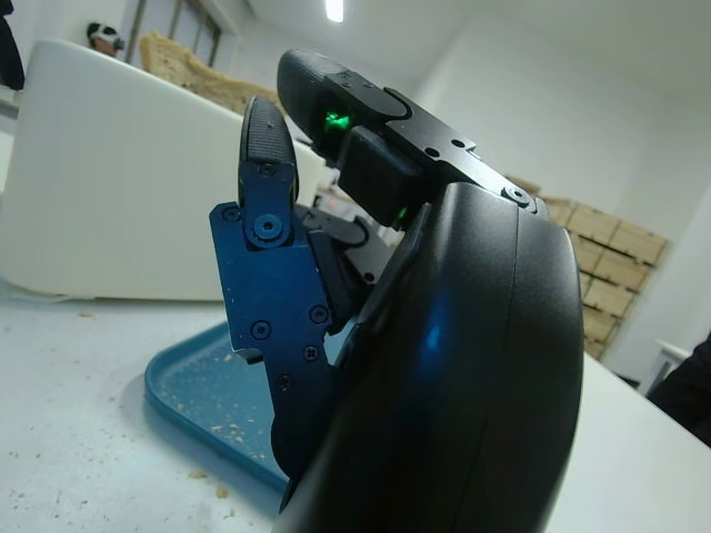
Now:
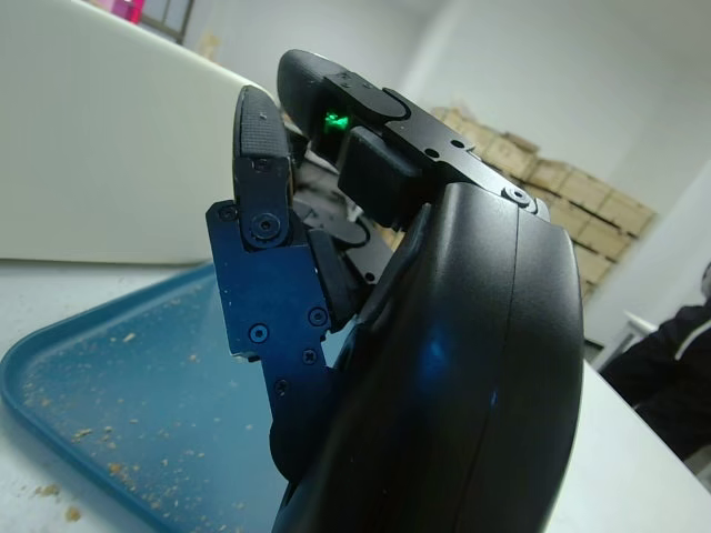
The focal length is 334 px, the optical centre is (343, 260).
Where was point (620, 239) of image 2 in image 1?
[637, 269]
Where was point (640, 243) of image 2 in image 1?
[658, 272]
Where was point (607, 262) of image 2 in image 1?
[628, 293]
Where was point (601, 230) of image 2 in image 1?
[617, 261]
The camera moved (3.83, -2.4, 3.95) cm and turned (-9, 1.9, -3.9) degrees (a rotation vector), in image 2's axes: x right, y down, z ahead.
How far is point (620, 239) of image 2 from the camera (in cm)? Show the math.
In image 1: (637, 269)
Lens distortion: small
With the camera's turn undone = (637, 269) rotated by (9, -1.9, 3.9) degrees = (619, 236)
Parallax in y = 236 − 239 = -3 px, too small to triangulate
Depth ≈ 339.8 cm
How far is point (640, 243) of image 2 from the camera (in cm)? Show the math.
In image 1: (658, 272)
Lens distortion: small
With the camera's turn undone = (658, 272) rotated by (9, -1.9, 3.9) degrees = (638, 240)
Parallax in y = 240 − 243 = -3 px, too small to triangulate
Depth ≈ 347.1 cm
